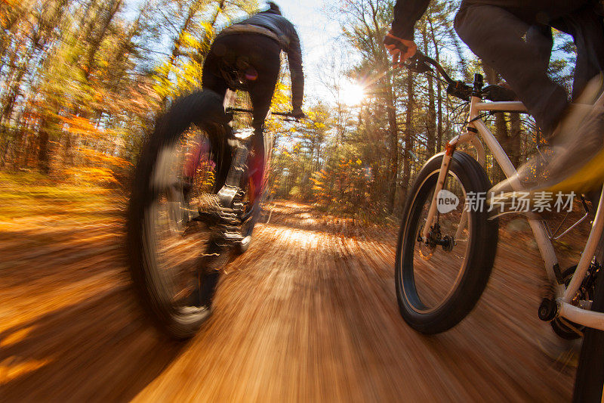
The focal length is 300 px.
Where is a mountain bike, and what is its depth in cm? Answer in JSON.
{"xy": [192, 206], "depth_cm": 115.8}
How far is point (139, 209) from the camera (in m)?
0.843
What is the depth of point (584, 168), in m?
0.860
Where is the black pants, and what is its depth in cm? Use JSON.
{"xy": [257, 84], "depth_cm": 150.0}
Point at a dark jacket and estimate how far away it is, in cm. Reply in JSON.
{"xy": [285, 45], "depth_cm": 151.7}
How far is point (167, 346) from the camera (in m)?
1.018
